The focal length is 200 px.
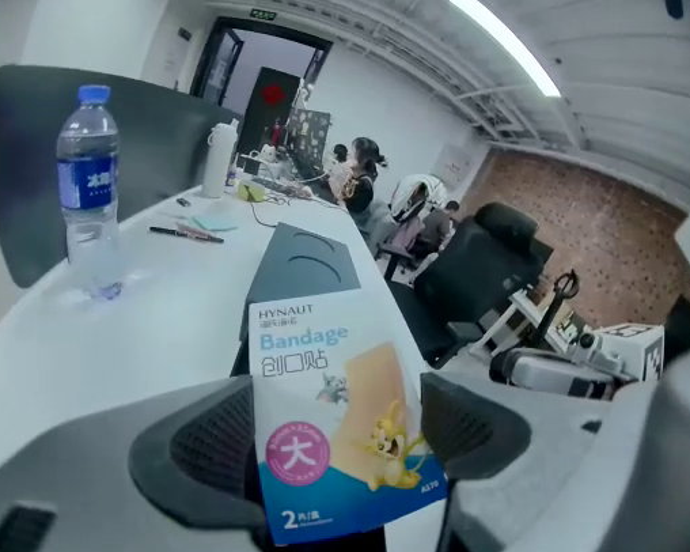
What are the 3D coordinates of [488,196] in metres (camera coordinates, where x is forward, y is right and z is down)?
(3.060, 2.517, -1.405)

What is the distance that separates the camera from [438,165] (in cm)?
329.4

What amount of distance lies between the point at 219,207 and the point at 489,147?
4704 mm

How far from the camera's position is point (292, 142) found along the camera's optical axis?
41.16 inches

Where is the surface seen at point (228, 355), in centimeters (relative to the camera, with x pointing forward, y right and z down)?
(20.2, -13.1, 8.9)

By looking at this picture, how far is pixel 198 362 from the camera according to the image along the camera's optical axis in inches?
7.03

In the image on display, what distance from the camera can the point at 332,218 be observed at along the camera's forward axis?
0.832 m

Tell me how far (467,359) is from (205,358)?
2354 mm

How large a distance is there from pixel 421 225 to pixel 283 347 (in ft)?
5.941

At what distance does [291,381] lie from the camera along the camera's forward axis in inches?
3.41

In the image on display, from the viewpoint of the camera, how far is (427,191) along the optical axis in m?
1.371

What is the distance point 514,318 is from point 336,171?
2.727 m

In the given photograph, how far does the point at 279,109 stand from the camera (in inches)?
105.00

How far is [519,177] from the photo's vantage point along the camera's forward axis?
2531 mm

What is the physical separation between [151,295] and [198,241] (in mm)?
162

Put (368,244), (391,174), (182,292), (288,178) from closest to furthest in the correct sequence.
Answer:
1. (182,292)
2. (288,178)
3. (368,244)
4. (391,174)

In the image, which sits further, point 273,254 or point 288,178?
point 288,178

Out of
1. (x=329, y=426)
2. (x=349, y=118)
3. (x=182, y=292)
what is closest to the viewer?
(x=329, y=426)

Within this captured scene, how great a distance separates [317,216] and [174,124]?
540 millimetres

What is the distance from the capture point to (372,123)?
286.4cm

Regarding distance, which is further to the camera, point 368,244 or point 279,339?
point 368,244

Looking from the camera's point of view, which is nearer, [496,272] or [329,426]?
[329,426]

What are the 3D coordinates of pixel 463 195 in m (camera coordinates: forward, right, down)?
(3.606, 2.360, -1.614)
